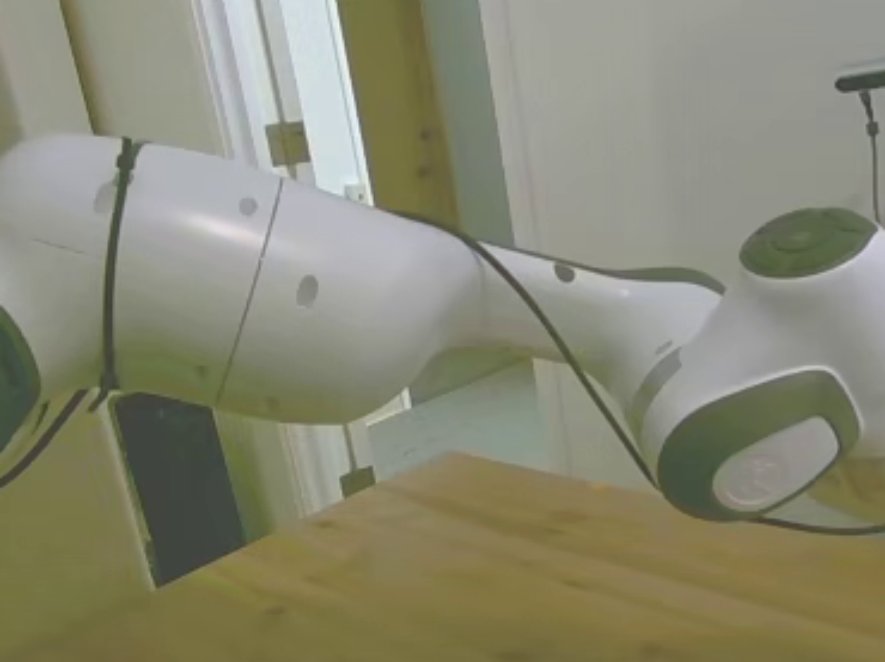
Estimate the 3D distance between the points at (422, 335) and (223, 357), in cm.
8.6
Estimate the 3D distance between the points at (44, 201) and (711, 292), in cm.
36.2
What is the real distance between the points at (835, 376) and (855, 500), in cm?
18.4
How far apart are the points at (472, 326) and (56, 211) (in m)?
0.223
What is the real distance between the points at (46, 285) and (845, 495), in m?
0.488
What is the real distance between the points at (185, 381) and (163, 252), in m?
0.056
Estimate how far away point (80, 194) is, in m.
0.361
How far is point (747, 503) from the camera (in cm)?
49.2
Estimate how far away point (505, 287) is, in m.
0.528
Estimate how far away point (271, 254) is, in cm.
37.8
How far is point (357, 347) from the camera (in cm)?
39.6
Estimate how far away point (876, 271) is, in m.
0.464
